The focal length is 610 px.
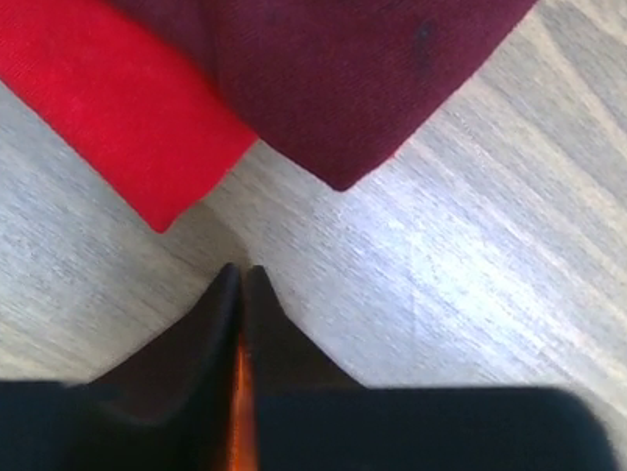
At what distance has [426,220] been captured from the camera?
0.161 meters

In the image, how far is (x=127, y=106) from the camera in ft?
0.397

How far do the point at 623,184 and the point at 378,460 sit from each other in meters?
0.159

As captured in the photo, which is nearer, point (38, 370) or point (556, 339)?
point (38, 370)

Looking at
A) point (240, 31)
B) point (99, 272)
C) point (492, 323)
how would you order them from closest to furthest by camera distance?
point (240, 31) → point (99, 272) → point (492, 323)

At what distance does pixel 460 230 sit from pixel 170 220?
7.7cm

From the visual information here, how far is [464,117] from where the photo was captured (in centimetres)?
15.5

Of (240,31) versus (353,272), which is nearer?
(240,31)

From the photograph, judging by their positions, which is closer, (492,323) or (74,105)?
(74,105)

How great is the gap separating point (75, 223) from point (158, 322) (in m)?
0.033

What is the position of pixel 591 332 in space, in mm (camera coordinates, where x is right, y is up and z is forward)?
(78, -27, 179)

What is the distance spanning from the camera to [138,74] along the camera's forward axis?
0.391 ft

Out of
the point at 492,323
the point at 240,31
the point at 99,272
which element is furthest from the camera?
the point at 492,323

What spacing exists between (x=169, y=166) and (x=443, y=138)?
0.230 ft

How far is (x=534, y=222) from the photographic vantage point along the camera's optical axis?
6.55 inches

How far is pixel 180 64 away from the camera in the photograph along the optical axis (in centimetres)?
12.0

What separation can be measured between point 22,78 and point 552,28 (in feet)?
0.409

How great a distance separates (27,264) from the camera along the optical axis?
0.145m

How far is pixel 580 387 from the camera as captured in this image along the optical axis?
184 millimetres

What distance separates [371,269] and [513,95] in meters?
0.056

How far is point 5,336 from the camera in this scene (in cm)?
14.9

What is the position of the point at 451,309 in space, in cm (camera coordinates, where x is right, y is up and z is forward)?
(3.7, -2.0, 16.9)

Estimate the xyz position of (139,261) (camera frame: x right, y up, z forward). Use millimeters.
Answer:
(-43, -6, 150)
